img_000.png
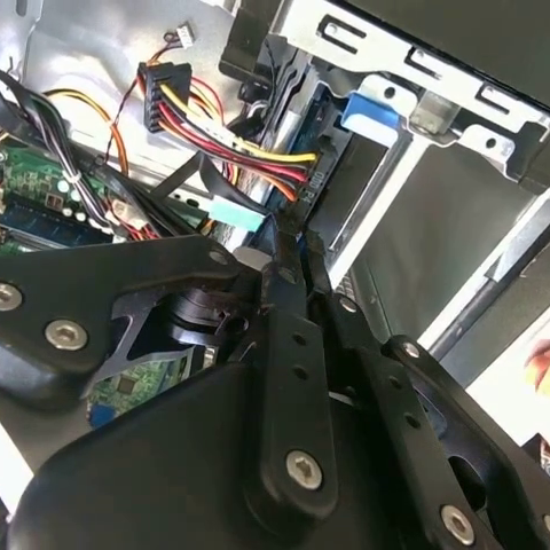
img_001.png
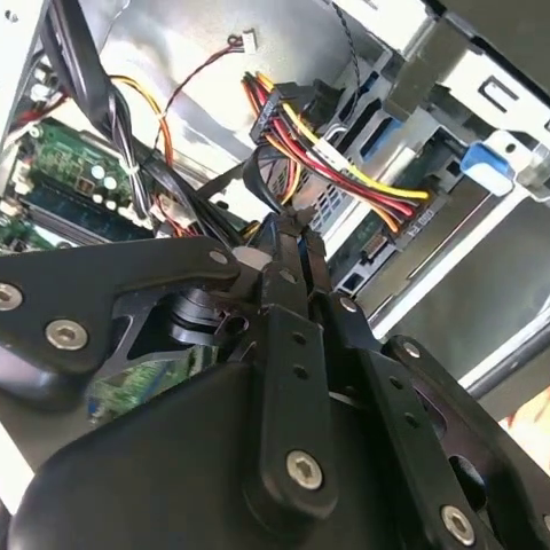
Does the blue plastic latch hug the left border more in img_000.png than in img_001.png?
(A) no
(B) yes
(B)
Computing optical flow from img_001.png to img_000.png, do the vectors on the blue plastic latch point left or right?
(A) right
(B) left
(B)
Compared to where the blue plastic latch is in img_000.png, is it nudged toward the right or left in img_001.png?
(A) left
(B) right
(B)
